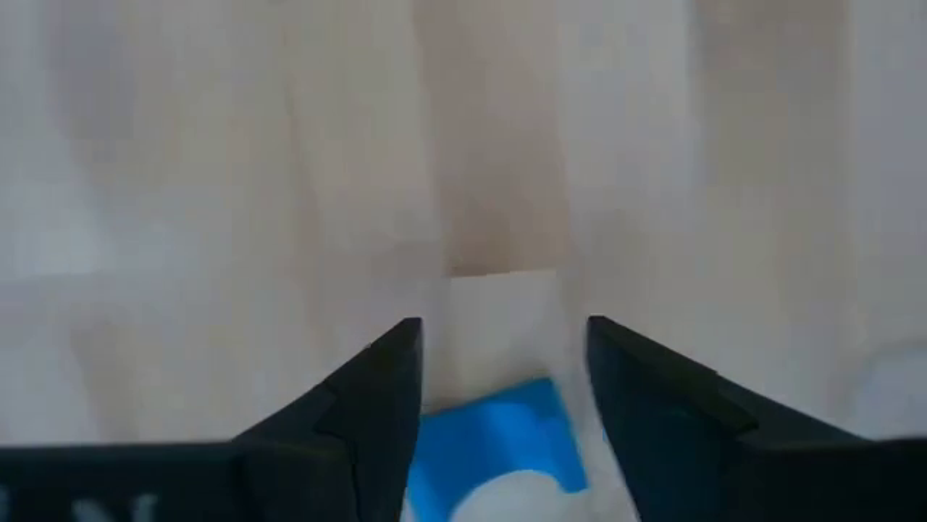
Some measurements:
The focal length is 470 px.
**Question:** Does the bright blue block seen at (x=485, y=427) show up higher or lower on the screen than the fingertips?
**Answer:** lower

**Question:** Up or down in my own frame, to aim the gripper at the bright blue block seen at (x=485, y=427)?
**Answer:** down

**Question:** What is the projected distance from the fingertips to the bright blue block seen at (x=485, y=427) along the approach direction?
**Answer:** around 0.054 metres

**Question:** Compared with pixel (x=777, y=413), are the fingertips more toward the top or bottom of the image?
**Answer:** top

